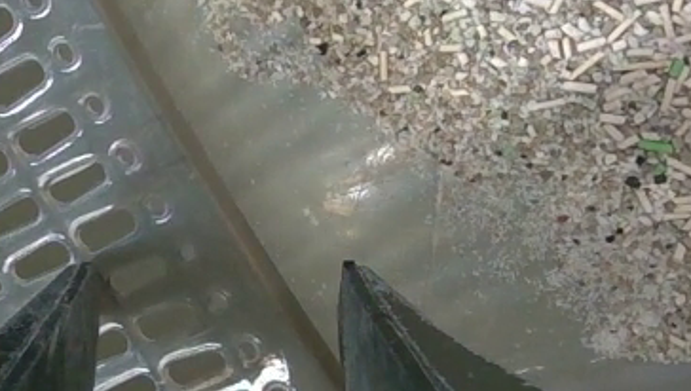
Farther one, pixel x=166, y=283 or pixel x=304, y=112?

pixel x=304, y=112

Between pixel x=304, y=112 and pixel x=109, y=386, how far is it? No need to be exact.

8 centimeters

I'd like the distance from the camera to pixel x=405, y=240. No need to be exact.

20 centimeters

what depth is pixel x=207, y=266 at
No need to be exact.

14 centimeters

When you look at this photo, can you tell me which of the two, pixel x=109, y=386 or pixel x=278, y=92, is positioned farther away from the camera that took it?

pixel x=278, y=92

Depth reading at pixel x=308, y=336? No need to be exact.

14 centimeters

